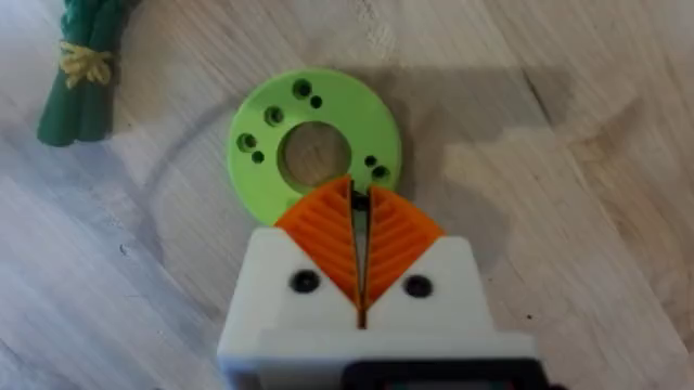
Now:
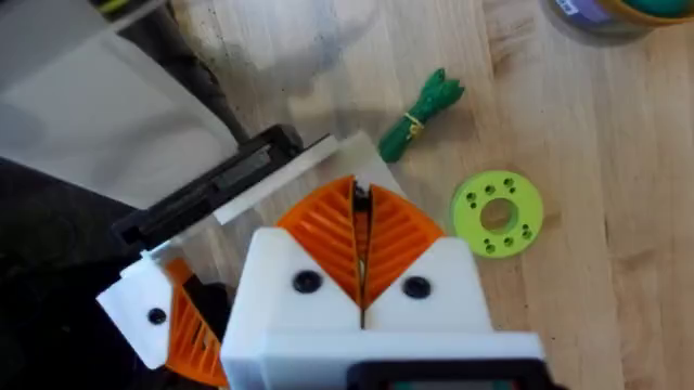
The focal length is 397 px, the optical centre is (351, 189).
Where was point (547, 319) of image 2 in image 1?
[502, 291]
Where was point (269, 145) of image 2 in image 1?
moved
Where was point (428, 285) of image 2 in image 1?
on the gripper
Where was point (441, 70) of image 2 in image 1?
out of view
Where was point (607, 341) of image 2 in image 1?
[623, 286]
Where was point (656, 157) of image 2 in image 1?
out of view
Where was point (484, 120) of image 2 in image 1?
out of view
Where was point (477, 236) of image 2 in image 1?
hidden
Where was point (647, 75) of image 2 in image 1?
out of view
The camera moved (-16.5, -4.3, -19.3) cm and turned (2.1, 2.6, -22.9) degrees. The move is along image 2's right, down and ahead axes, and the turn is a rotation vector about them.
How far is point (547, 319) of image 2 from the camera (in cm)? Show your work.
In image 1: (502, 291)
Lens distortion: small
Corrected for the turn = (502, 291) rotated by (-2.1, -2.6, 22.9) degrees = (430, 352)
Shift in x = 430 − 547 = -117 px
Pixels from centre = 430 − 351 = 79 px
Depth = (focal length × move right − pixels from centre × move ahead) / shift = (397 × (-16.5) − 79 × (-19.3)) / (-117) = (-6550.5 − (-1524.7)) / (-117) = -5025.8 / (-117) = 43.0 cm
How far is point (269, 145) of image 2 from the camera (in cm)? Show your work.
In image 1: it moved, so can't triangulate
Depth ≈ 19.5 cm
